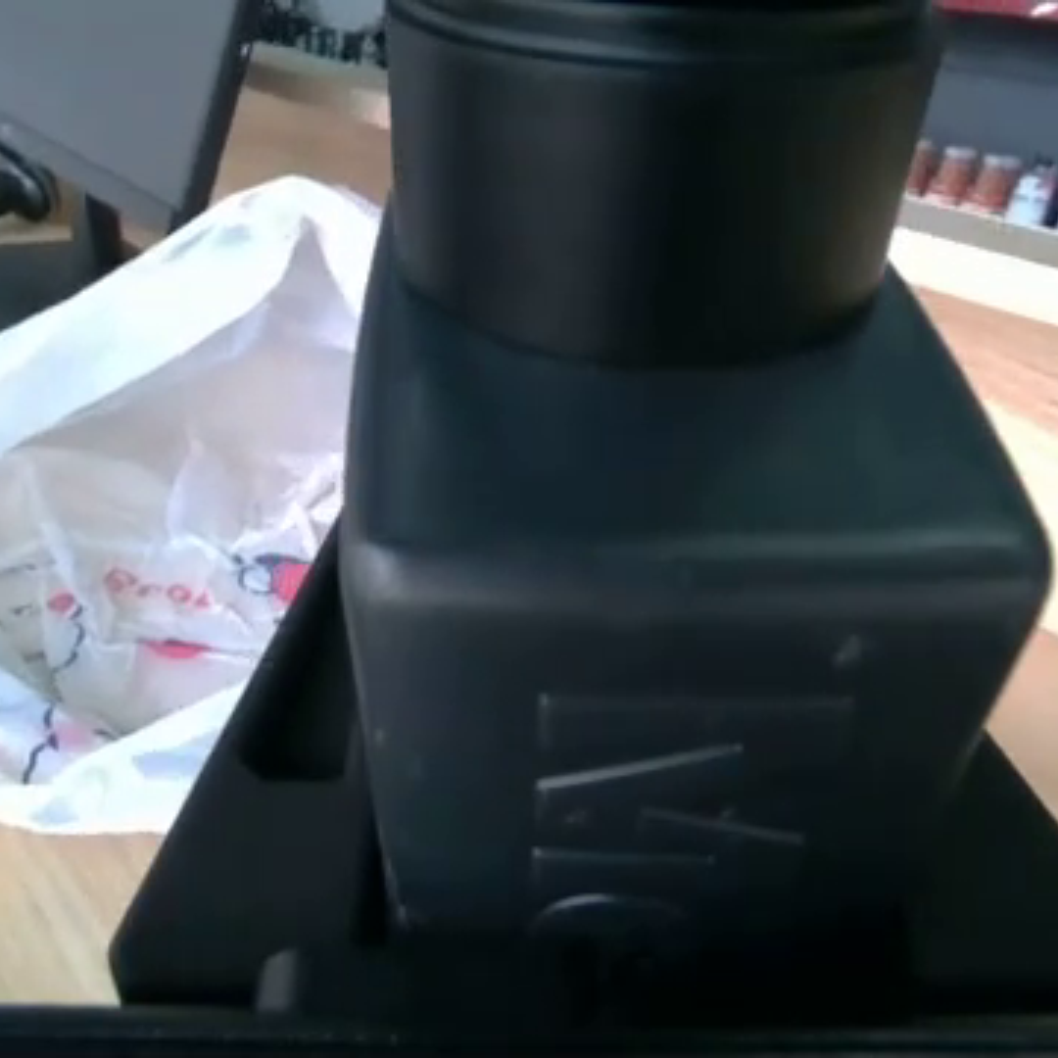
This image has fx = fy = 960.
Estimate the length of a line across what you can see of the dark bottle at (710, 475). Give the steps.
Real span ≈ 3.8 cm
Opposite edges: (348, 473), (1015, 478)
Span in pixels = sqrt((1015 - 348)^2 + (478 - 473)^2) = 667 px
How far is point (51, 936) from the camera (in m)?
0.24
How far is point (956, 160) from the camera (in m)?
1.80
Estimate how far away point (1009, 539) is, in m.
0.05
